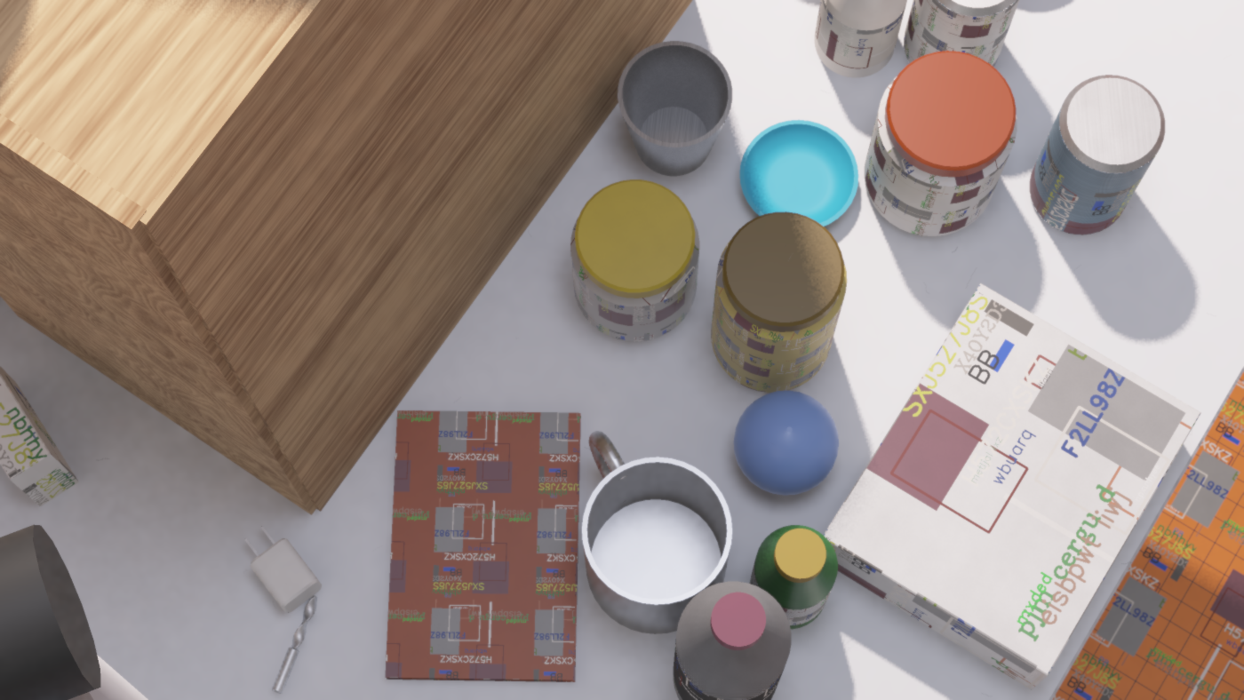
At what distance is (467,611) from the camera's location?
1435 millimetres

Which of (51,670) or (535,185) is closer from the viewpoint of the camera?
(51,670)

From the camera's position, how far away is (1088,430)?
1413 mm

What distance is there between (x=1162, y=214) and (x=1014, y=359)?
0.177m

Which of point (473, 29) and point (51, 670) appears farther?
point (473, 29)

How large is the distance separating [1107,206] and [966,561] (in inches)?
10.02

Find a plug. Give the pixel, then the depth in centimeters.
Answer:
[284, 574], 142.4 centimeters

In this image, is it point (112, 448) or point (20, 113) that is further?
point (112, 448)

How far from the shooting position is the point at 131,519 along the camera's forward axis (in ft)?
4.802

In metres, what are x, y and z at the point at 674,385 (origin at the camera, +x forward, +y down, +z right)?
(1.487, 0.024, 0.035)

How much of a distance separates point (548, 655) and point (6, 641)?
0.757 meters

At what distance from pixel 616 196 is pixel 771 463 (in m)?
0.193

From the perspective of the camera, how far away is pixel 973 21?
1.441 metres

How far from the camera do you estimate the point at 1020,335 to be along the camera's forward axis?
143.1 cm

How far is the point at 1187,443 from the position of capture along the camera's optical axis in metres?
1.473

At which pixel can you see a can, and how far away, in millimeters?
[1096, 154], 1401 millimeters

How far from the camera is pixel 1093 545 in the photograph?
1392mm

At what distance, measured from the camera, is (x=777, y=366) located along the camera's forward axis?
4.662ft

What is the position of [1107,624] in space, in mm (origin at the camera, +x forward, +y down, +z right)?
(2278, 275, 488)
